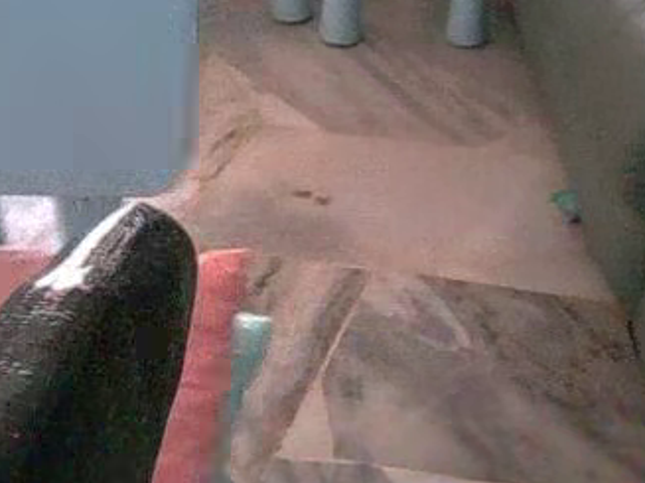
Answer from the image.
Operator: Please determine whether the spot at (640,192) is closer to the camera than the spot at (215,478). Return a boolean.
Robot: False
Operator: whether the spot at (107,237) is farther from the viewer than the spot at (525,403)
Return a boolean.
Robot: False
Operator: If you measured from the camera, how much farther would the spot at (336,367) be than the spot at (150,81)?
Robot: 52.2 cm
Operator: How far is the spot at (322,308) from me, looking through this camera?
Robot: 111.2 cm
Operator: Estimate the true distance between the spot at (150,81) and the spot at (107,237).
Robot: 45.2 cm
